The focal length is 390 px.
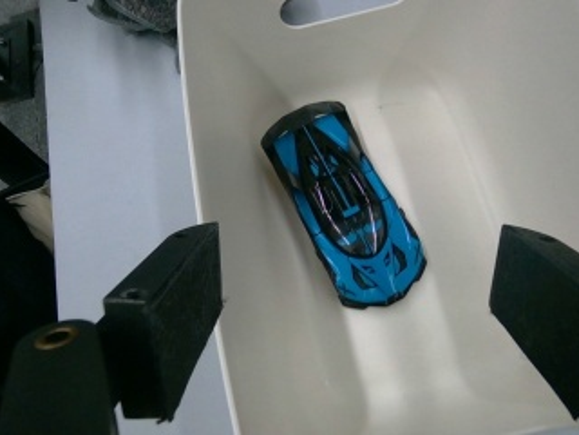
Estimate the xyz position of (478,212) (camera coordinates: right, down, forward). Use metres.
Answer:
(0.141, -0.003, 0.282)

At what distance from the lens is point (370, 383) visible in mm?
262

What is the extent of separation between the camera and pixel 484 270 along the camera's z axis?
0.877ft

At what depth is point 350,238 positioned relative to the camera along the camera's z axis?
0.266 meters

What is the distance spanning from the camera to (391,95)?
32.6 cm

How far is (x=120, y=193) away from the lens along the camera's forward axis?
13.34 inches

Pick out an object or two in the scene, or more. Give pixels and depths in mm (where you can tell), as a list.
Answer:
- bin (234, 299)
- blue toy car (346, 203): 269 mm

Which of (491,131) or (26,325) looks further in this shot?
(26,325)

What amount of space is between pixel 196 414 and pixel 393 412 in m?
0.135

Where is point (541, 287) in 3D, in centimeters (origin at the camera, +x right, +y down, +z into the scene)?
(5.3, 1.5, 7.8)

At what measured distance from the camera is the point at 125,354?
2.74 inches

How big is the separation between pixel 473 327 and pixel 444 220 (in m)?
0.078

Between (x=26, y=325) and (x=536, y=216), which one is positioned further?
(x=26, y=325)

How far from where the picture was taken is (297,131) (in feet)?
0.926

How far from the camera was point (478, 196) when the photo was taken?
0.938 feet

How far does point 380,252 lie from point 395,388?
0.091 m

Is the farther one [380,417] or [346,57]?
[346,57]

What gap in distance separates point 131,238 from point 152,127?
0.100 meters
